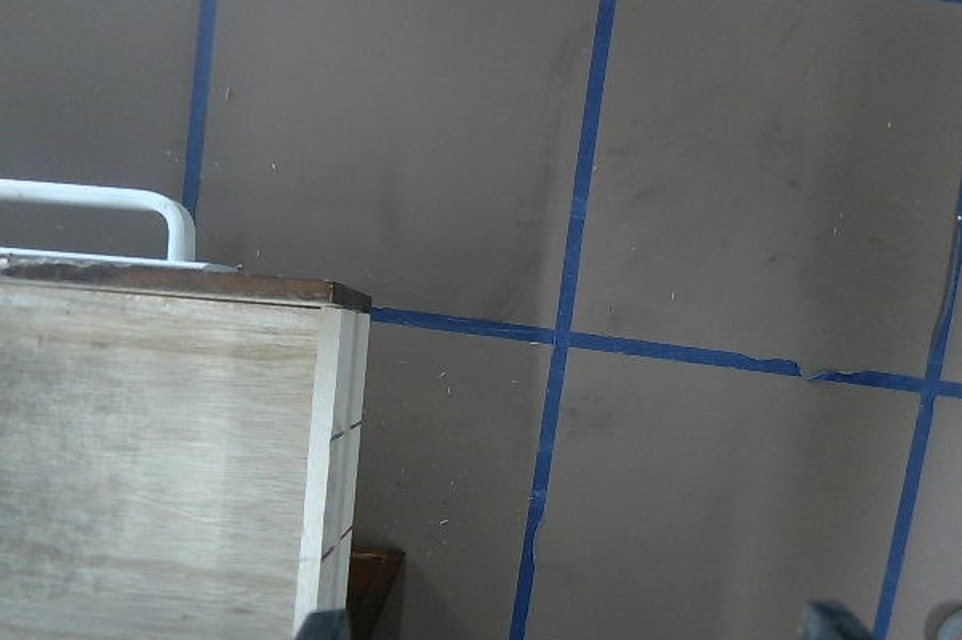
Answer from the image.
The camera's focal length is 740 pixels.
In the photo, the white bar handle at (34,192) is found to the left of the gripper.
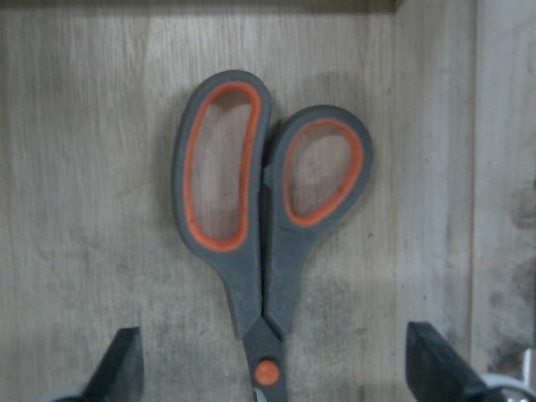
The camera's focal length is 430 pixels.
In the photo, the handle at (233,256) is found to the left of the gripper.
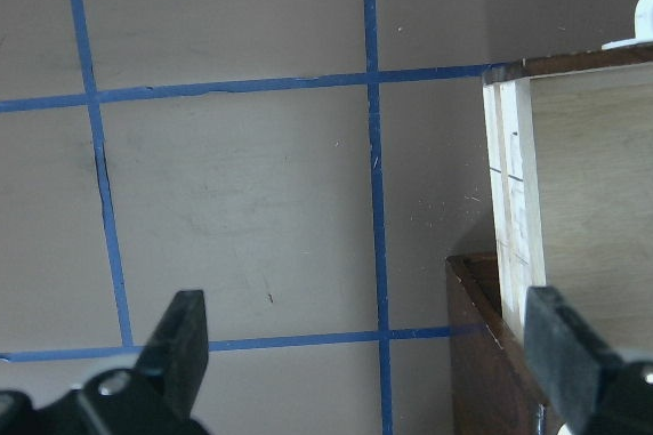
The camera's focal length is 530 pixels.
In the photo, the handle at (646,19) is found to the right of the gripper.
